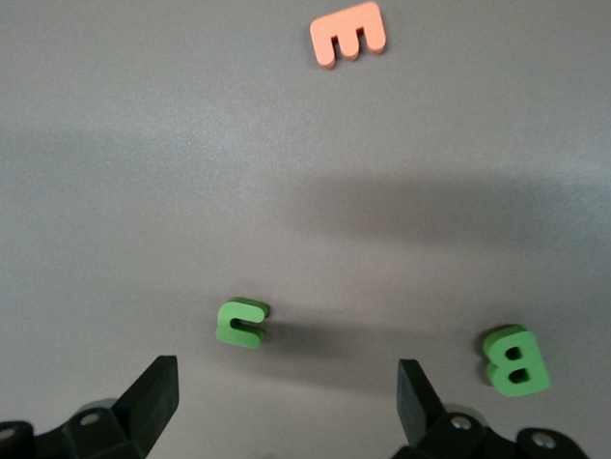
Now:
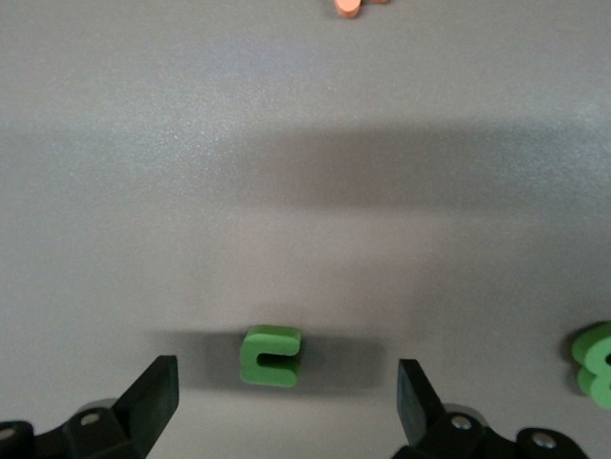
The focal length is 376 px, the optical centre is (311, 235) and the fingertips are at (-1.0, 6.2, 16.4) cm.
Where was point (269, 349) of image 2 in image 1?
[241, 315]
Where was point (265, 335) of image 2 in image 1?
[239, 304]
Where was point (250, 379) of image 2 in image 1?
[222, 338]
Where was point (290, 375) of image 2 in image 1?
[254, 338]
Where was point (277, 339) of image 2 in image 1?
[248, 308]
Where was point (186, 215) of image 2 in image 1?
[190, 203]
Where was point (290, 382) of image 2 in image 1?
[254, 344]
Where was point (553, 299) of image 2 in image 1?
[473, 304]
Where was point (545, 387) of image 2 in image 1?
[461, 375]
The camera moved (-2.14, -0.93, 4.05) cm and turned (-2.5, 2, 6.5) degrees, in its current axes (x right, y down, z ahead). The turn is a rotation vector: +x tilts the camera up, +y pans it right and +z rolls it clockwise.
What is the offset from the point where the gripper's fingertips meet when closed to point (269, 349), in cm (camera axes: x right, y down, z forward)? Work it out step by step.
In image 1: (241, 315)
Lens distortion: small
With the camera's turn undone = (241, 315) rotated by (2.5, -2, -6.5) degrees = (237, 307)
Shift in y = 307 - 349 = -42 px
Pixels from centre = 307 - 235 = 72 px
Depth = (focal length * move down - pixels from centre * move ahead) / shift = (376 * (-0.93) - 72 * 4.05) / (-42) = (-349.68 - 291.6) / (-42) = -641.28 / (-42) = 15.3 cm
Right of the camera = (x - centre x) * depth / focal length = (269 - 311) * 15.3 / 376 = -1.7 cm
Down from the camera = (y - centre y) * depth / focal length = (349 - 235) * 15.3 / 376 = 4.6 cm
Offset = (right, down, depth) - fingertips = (-1.7, 4.6, 15.3) - (-1.0, 6.2, 16.4) = (-0.7, -1.6, -1.1) cm
Between the fingers? maybe
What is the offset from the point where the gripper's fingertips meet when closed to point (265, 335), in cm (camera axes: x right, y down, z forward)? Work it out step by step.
In image 1: (239, 304)
Lens distortion: small
With the camera's turn undone = (239, 304) rotated by (2.5, -2, -6.5) degrees = (233, 296)
Shift in y = 296 - 335 = -39 px
Pixels from centre = 296 - 235 = 61 px
Depth = (focal length * move down - pixels from centre * move ahead) / shift = (376 * (-0.93) - 61 * 4.05) / (-39) = (-349.68 - 247.05) / (-39) = -596.73 / (-39) = 15.3 cm
Right of the camera = (x - centre x) * depth / focal length = (265 - 311) * 15.3 / 376 = -1.9 cm
Down from the camera = (y - centre y) * depth / focal length = (335 - 235) * 15.3 / 376 = 4.1 cm
Offset = (right, down, depth) - fingertips = (-1.9, 4.1, 15.3) - (-1.0, 6.2, 16.4) = (-0.9, -2.1, -1.1) cm
Between the fingers? no
